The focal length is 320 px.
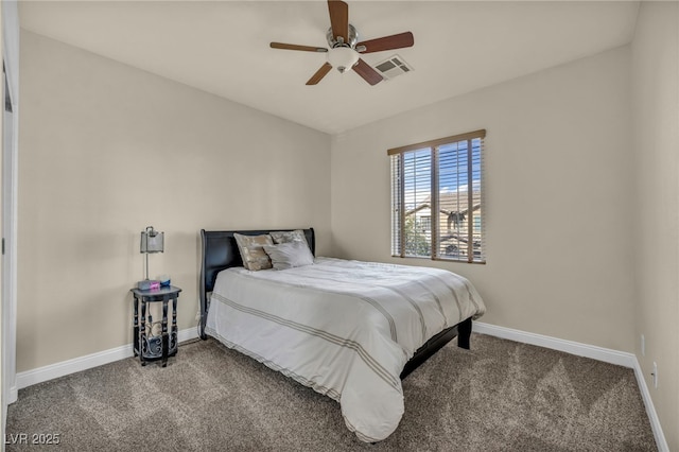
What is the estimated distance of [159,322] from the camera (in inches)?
122

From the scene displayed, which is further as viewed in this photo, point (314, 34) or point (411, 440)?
point (314, 34)

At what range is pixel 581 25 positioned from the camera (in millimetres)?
2502

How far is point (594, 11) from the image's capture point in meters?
2.33

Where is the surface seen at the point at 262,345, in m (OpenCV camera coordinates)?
(-0.62, 0.96, 2.57)

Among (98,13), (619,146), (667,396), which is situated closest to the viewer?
(667,396)

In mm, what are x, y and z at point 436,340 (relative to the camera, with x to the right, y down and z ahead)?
(766, 900, 2525)

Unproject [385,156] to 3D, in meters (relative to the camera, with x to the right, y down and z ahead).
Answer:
(0.64, -0.97, 4.46)

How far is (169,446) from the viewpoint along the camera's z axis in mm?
1783

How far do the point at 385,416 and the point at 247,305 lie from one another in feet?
5.17

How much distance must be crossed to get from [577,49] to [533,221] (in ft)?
5.14

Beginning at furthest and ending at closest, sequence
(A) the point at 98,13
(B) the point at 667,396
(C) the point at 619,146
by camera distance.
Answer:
(C) the point at 619,146 > (A) the point at 98,13 > (B) the point at 667,396

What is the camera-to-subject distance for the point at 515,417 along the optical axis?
2018mm

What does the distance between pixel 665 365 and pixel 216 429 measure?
8.24 feet

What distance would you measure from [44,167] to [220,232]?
1532mm

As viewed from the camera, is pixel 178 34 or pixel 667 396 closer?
pixel 667 396

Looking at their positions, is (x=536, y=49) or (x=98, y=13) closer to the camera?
(x=98, y=13)

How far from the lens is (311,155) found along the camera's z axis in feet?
15.8

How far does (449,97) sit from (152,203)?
135 inches

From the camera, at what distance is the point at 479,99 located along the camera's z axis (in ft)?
11.7

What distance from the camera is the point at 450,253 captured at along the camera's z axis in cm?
383

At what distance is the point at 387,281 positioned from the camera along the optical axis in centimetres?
264

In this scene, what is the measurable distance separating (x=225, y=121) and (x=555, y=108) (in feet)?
11.4
